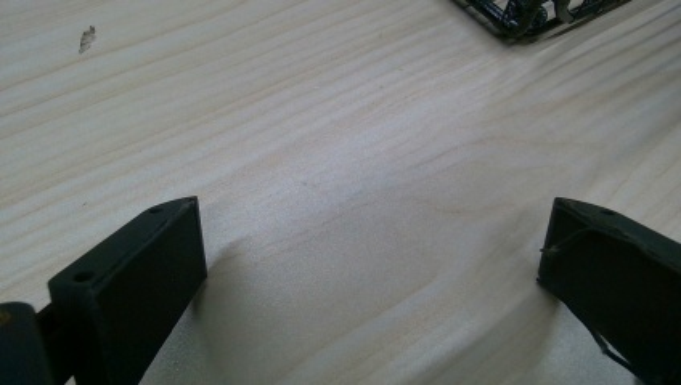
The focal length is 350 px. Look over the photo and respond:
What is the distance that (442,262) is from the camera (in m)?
0.10

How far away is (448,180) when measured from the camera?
11.2 centimetres

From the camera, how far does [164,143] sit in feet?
0.40

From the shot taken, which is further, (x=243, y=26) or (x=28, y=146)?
(x=243, y=26)

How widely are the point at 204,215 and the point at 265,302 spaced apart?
0.112 ft

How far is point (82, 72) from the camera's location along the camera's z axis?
0.14 metres

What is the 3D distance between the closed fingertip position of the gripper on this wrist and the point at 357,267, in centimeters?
2.0

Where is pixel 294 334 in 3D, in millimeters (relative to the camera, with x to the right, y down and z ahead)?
(-12, 38, 93)

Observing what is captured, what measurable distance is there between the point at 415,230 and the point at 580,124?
0.234ft

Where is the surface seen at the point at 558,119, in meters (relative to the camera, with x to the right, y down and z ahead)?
(0.076, -0.026, 0.120)

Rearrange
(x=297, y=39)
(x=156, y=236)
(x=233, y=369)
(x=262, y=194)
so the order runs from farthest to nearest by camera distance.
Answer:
(x=297, y=39) → (x=262, y=194) → (x=233, y=369) → (x=156, y=236)

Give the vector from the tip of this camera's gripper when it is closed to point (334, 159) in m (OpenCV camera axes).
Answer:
(-0.012, -0.018, 0.003)

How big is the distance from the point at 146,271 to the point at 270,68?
0.311ft

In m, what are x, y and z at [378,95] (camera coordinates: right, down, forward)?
(0.014, -0.036, 0.128)

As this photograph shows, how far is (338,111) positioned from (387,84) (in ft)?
0.07

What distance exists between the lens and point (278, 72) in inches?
5.29

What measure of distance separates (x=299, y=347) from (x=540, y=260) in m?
0.07

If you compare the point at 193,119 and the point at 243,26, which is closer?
the point at 193,119

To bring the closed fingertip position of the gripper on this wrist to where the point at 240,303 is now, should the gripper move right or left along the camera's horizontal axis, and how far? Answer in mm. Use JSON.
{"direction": "left", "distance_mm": 38}

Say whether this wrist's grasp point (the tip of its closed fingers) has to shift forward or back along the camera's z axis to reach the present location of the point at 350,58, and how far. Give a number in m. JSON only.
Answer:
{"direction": "forward", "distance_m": 0.023}

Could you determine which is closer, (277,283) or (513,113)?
(277,283)

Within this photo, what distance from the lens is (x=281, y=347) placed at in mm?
91

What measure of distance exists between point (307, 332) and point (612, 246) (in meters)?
0.07

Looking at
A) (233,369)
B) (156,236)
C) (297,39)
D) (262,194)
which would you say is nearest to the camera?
(156,236)

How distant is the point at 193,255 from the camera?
0.08 metres

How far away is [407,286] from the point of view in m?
0.10

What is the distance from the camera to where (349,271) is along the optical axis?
10.0 centimetres
